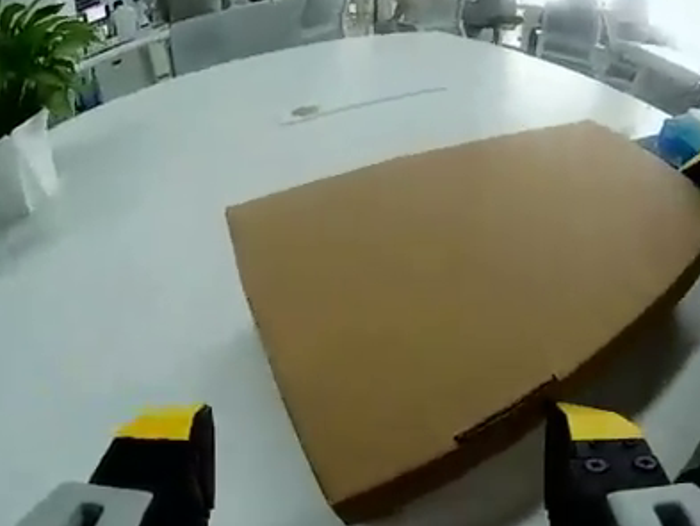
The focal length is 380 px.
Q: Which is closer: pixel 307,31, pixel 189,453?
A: pixel 189,453
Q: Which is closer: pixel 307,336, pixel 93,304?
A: pixel 307,336
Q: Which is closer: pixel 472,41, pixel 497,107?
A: pixel 497,107
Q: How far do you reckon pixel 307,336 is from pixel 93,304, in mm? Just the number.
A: 258
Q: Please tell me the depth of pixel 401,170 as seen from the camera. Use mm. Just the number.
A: 203
